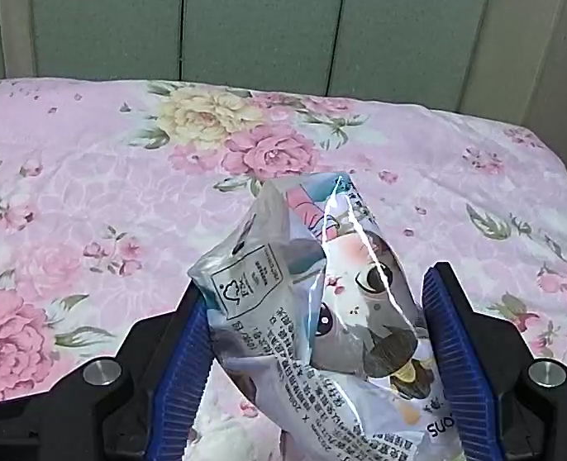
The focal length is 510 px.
- Would you say the spot at pixel column 36, row 423 or the spot at pixel column 279, row 255 is farther from the camera?
a. the spot at pixel column 279, row 255
b. the spot at pixel column 36, row 423
- a
- does the camera sit more than 6 inches from the spot at pixel column 553, row 249
a. No
b. Yes
- b
- depth from camera for the spot at pixel column 315, row 280
a. 4.0 inches
b. 7.2 inches
c. 2.2 inches
d. 1.2 inches
- a
- Does the spot at pixel column 441, row 409 or the spot at pixel column 130, row 40 sit farther from the camera?
a. the spot at pixel column 130, row 40
b. the spot at pixel column 441, row 409
- a
- What distance separates the spot at pixel column 24, row 420 from the camera?
a. 2.9 inches
b. 5.0 inches
- a
